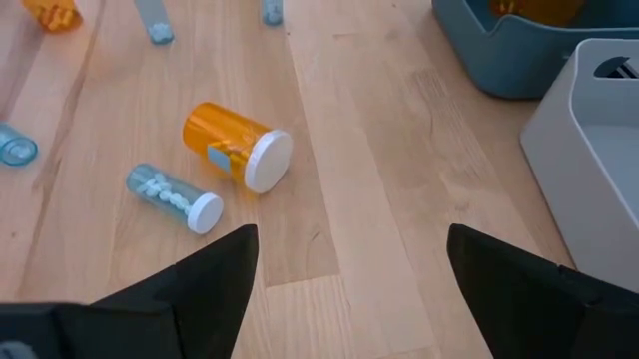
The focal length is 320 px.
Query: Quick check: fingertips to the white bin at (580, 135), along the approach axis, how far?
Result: 0.108 meters
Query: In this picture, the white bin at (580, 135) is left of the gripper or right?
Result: right
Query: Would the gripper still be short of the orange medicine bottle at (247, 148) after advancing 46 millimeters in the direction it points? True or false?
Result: true
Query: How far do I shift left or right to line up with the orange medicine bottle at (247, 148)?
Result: 0.057 meters to the left
